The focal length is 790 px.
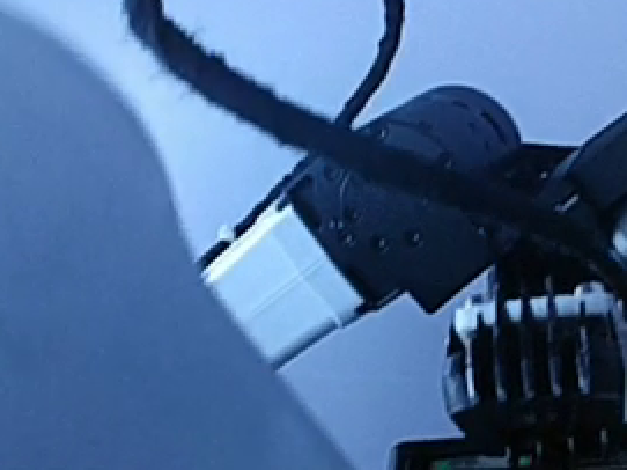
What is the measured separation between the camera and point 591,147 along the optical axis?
238 mm

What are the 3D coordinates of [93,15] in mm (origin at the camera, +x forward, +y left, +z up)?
(674, 201, 197)

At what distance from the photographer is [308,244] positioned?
11.47 inches

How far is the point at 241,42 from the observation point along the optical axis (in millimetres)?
654

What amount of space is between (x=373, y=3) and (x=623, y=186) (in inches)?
17.39

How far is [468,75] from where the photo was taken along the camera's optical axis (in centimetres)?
62.4

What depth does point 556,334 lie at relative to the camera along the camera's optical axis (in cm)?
14.4

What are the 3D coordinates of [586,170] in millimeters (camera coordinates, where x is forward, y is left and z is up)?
(237, -85, 22)

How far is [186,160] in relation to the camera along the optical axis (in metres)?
0.67

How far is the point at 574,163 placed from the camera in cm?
24.1

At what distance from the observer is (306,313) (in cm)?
30.7

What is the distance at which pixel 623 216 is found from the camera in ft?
0.77

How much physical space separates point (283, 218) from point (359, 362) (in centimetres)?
38.2

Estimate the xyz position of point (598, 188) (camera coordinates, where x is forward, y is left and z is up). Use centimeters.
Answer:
(23.6, -8.9, 1.6)

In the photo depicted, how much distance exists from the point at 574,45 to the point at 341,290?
414mm
